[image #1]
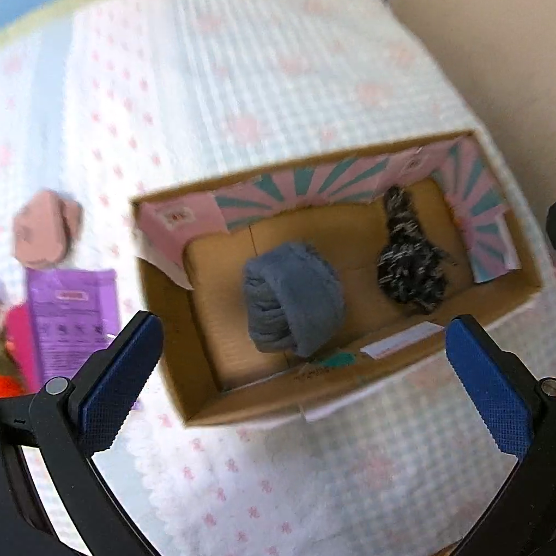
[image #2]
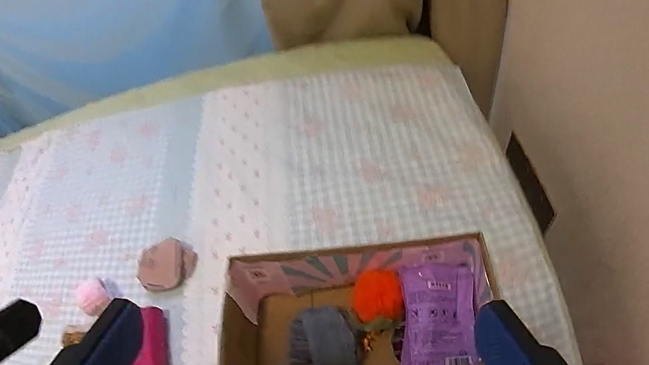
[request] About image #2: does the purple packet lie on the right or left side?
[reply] Right
